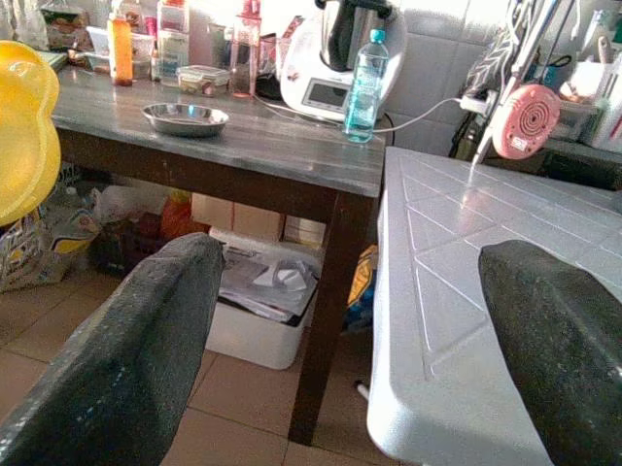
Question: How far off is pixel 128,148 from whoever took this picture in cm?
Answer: 66.8 cm

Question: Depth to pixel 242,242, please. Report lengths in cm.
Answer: 117.6 cm

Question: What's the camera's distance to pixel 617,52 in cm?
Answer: 86.5 cm

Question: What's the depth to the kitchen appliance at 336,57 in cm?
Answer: 93.9 cm

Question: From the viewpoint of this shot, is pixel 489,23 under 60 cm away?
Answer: No

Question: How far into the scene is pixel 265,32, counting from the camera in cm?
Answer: 113.3 cm

